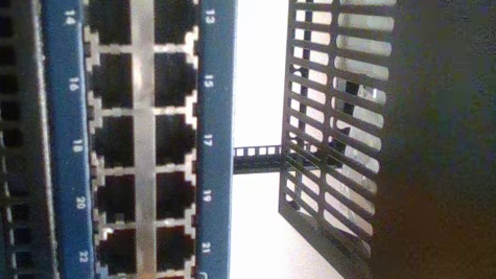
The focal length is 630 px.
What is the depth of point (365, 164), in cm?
42.8
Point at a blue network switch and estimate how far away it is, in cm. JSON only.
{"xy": [217, 130], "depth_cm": 15.4}
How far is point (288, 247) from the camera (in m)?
3.387
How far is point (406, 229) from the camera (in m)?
0.376
